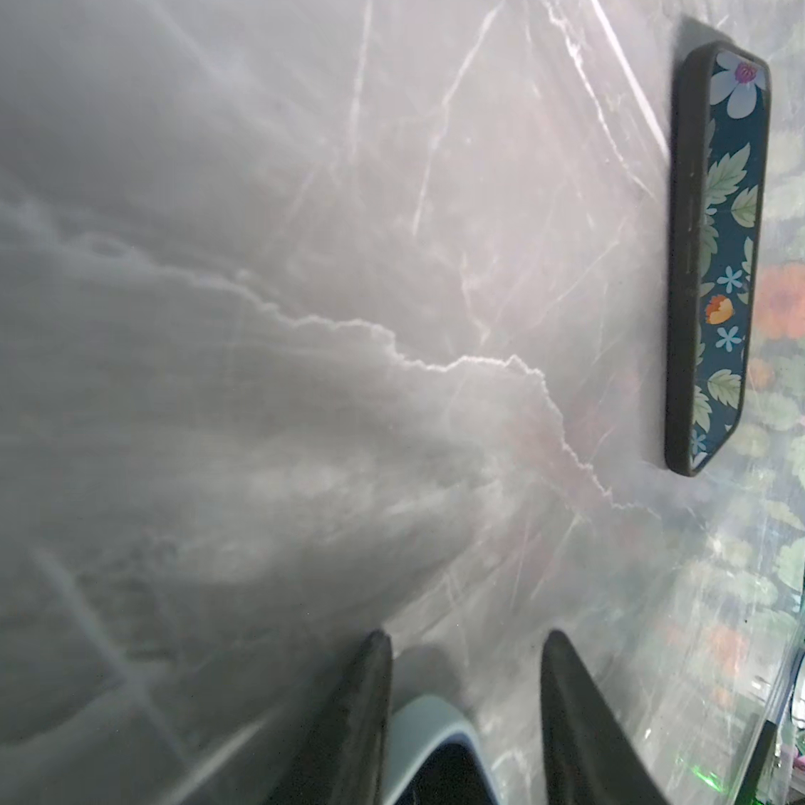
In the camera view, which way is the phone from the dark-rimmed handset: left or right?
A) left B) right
A) left
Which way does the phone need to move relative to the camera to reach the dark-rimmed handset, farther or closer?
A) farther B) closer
A) farther
